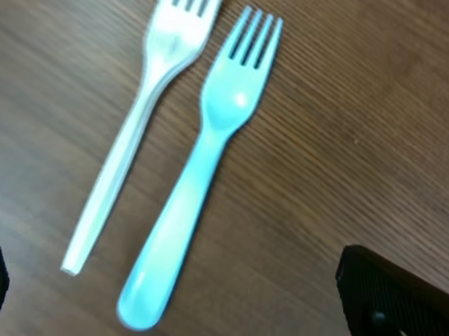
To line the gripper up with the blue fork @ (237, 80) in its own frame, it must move 20 millimetres up.
